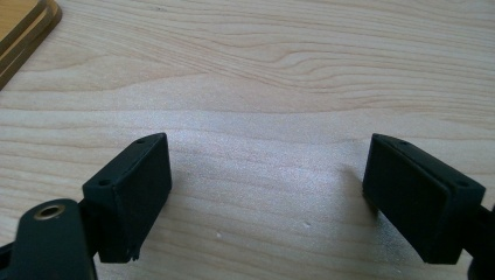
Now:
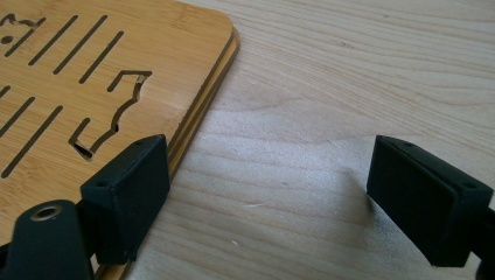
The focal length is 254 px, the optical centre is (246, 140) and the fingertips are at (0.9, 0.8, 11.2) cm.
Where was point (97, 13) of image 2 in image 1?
out of view
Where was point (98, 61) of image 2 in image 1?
out of view
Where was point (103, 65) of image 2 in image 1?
out of view
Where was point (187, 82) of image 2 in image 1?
out of view
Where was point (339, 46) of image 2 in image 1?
[153, 10]
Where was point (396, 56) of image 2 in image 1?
[202, 14]
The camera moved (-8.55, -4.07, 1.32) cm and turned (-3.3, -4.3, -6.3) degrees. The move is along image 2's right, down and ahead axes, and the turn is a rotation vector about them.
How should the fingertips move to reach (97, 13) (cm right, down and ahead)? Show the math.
Match in image 1: out of view, so can't triangulate
Depth ≈ 14.0 cm
Right of the camera = (x - centre x) · depth / focal length = (97 - 246) · 14.0 / 254 = -8.2 cm
Down from the camera = (y - centre y) · depth / focal length = (13 - 140) · 14.0 / 254 = -7.0 cm
Offset = (right, down, depth) - fingertips = (-8.2, -7.0, 14.0) - (0.9, 0.8, 11.2) = (-9.1, -7.8, 2.8) cm
Between the fingers? no
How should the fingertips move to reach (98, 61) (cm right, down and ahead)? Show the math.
Match in image 1: out of view, so can't triangulate
Depth ≈ 12.6 cm
Right of the camera = (x - centre x) · depth / focal length = (98 - 246) · 12.6 / 254 = -7.3 cm
Down from the camera = (y - centre y) · depth / focal length = (61 - 140) · 12.6 / 254 = -3.9 cm
Offset = (right, down, depth) - fingertips = (-7.3, -3.9, 12.6) - (0.9, 0.8, 11.2) = (-8.2, -4.7, 1.4) cm
Between the fingers? no
